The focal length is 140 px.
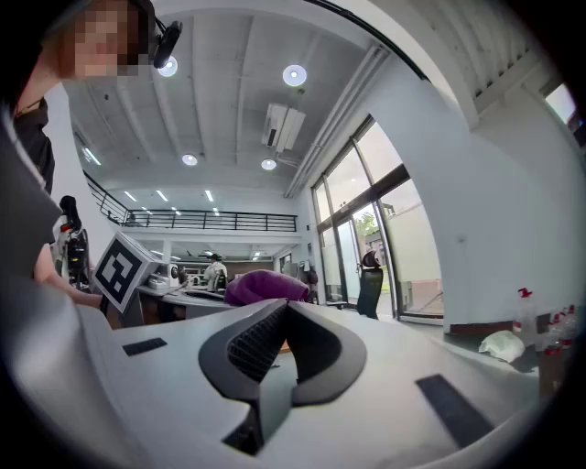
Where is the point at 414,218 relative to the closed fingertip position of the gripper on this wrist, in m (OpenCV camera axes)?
(2.287, -0.331, 1.891)

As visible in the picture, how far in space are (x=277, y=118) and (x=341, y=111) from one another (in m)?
1.584

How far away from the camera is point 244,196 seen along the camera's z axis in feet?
17.900

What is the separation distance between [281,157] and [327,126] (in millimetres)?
2046

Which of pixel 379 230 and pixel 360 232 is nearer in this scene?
pixel 379 230

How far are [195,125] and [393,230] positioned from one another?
5655 mm

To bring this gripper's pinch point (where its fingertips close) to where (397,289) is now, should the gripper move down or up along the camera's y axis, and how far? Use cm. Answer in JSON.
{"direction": "down", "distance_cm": 105.1}

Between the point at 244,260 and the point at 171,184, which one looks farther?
the point at 244,260

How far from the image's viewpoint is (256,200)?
5.598m

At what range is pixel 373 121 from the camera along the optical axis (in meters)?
2.427

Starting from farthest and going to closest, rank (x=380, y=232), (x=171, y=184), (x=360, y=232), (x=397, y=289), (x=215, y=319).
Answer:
(x=171, y=184), (x=360, y=232), (x=380, y=232), (x=397, y=289), (x=215, y=319)

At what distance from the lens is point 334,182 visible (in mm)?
4286

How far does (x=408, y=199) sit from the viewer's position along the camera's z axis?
2082 mm

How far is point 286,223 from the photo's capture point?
5678mm

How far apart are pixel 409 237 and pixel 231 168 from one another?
19.095 feet

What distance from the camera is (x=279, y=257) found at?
5995 mm

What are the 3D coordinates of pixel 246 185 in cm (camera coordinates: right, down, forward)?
(-163.5, -188.2, 510.4)

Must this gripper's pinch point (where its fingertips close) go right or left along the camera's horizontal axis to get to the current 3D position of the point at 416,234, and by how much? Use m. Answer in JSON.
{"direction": "right", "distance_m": 2.297}

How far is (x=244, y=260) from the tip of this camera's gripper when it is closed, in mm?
6086

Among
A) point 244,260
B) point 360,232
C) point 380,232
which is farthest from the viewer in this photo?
point 244,260

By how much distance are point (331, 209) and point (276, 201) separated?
247.6 cm

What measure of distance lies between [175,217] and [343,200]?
625.9cm

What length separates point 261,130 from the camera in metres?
3.526

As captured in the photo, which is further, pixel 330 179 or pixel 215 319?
pixel 330 179

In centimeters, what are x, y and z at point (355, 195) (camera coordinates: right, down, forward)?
(179.3, -102.5, 342.5)

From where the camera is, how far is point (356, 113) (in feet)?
7.987

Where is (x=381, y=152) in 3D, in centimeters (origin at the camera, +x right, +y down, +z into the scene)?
(202.2, -177.7, 243.4)
